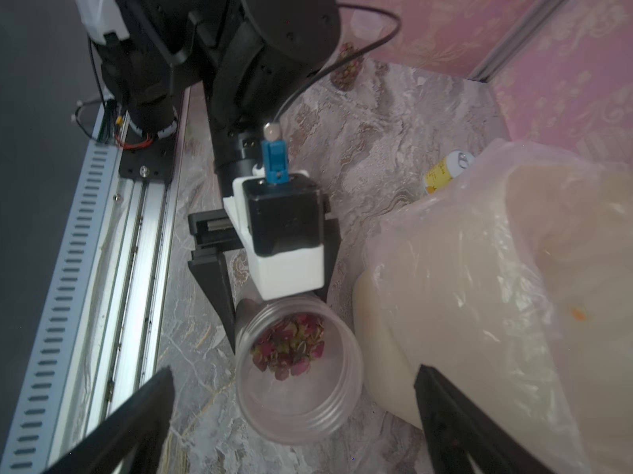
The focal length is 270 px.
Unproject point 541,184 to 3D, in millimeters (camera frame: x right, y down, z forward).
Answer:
(163, -36, 210)

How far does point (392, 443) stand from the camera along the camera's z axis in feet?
1.200

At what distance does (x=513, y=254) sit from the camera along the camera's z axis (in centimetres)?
16.6

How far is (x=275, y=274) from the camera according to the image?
0.111m

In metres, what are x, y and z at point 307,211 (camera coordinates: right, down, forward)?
(-0.004, -0.010, 0.107)

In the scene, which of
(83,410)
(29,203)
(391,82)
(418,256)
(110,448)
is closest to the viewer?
(110,448)

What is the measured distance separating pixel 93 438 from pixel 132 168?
39.6 centimetres

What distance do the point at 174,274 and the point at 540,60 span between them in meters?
0.865

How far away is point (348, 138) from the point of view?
0.517 m

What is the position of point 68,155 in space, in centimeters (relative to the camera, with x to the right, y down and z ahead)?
(-35.6, -10.9, 34.8)

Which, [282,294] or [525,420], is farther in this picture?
[525,420]

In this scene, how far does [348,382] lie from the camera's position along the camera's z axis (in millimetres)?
142

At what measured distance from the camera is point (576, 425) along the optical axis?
0.141 meters

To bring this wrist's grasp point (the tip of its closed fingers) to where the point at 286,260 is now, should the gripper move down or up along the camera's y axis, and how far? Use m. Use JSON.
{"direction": "up", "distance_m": 0.040}

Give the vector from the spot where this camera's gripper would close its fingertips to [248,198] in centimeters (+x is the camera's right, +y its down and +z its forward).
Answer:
(-1.9, -6.3, 0.6)

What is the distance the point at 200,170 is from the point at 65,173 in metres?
0.180

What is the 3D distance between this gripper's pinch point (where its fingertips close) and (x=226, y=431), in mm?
289

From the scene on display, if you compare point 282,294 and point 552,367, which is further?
point 552,367

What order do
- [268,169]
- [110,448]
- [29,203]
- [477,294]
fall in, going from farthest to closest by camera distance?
1. [29,203]
2. [477,294]
3. [268,169]
4. [110,448]

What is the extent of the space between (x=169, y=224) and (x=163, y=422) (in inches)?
13.06

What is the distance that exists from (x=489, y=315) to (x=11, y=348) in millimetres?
457

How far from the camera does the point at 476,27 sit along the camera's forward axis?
2.142 feet

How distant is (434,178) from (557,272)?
0.791 ft

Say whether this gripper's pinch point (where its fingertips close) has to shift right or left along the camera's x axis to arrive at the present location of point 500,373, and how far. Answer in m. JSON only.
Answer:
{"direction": "right", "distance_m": 0.108}

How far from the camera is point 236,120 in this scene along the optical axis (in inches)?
7.14

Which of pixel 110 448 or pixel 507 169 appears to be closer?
pixel 110 448

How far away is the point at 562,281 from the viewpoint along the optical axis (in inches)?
12.46
